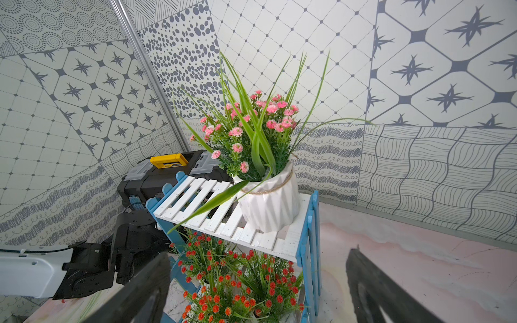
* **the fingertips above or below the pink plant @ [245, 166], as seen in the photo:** Below.
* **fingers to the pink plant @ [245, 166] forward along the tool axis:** 9.2 centimeters.
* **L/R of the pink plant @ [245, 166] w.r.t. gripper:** Left.
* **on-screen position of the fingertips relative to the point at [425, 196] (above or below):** Below.
